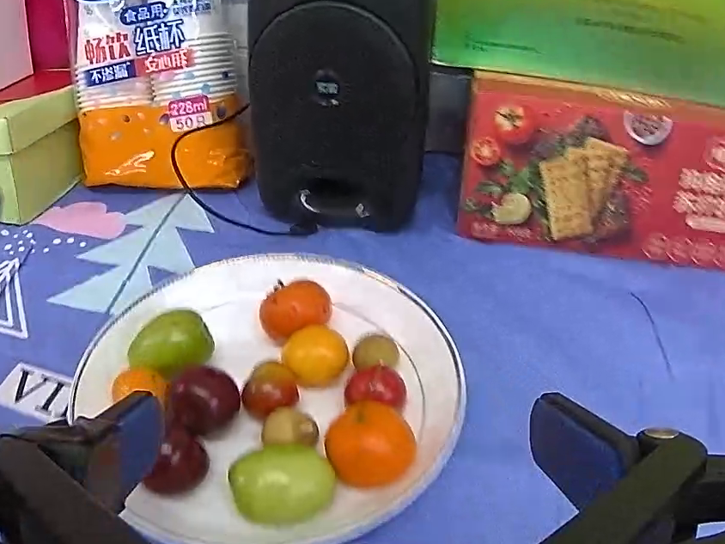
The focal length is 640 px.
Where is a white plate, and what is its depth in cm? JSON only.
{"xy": [435, 359], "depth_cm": 32.9}
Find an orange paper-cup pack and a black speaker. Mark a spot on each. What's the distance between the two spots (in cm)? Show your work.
Orange paper-cup pack: pixel (155, 24), depth ≈ 45.9 cm
Black speaker: pixel (339, 59), depth ≈ 40.0 cm
Offset across the image ≈ 15.2 cm
Depth offset = 45.9 − 40.0 = 5.9 cm
Straight-line distance = √(offset across the image² + depth offset²) = √(15.2² + 5.9²) = 16.3 cm
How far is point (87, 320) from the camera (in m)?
0.381
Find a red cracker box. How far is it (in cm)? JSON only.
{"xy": [616, 180], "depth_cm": 40.4}
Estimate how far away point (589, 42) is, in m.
0.412
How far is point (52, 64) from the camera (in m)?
0.554
